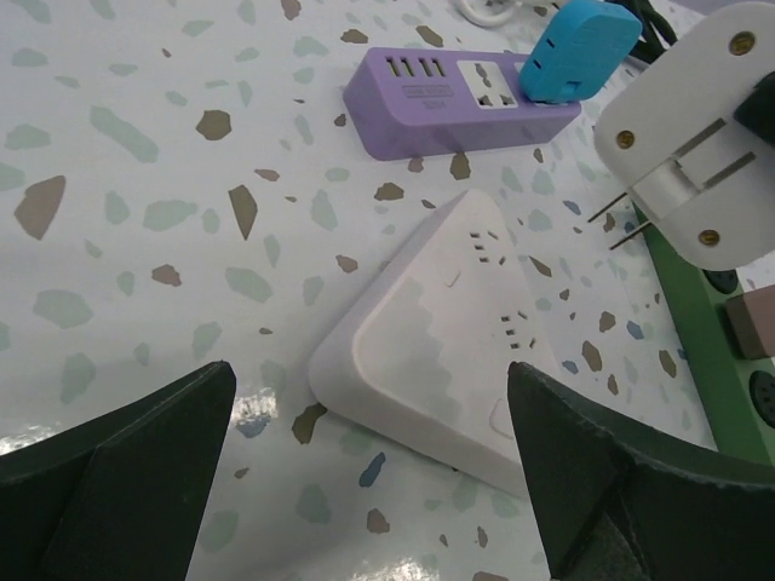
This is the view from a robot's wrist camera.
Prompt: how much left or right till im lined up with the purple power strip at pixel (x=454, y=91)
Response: Right by 4 cm.

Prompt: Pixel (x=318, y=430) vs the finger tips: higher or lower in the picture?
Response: Lower.

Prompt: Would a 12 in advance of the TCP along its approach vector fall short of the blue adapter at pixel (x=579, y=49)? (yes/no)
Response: No.

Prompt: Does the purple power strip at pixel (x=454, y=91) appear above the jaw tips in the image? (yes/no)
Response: Yes.

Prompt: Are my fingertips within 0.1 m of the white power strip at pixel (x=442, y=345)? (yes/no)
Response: Yes.

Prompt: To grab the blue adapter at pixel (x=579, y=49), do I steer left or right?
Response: Right.

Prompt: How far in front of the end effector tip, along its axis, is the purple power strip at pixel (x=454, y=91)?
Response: 17 cm.

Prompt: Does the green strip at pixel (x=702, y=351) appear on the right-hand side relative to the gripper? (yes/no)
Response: Yes.

